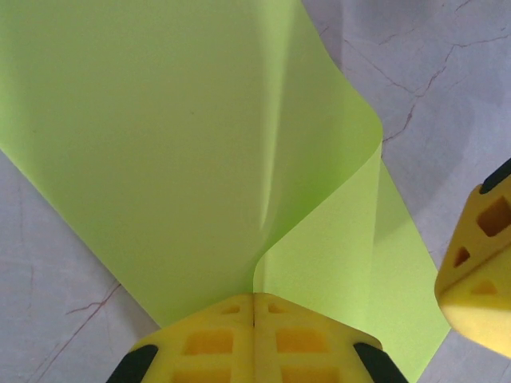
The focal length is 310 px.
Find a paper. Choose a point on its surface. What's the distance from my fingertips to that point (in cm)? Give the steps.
Where the fingertips would meet: at (253, 311), depth ≈ 9.3 cm
Paper: at (185, 129), depth ≈ 8.6 cm
Ahead = object depth − fingertip depth = 8.6 − 9.3 = -0.7 cm
Right of the fingertips ≈ -1.9 cm
Down from the fingertips ≈ -5.2 cm
Total distance = √(ahead² + right² + down²) = √((-0.7)² + (-1.9)² + (-5.2)²) = 5.6 cm
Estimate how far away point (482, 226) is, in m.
0.091
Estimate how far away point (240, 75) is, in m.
0.093
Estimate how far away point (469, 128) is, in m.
0.145
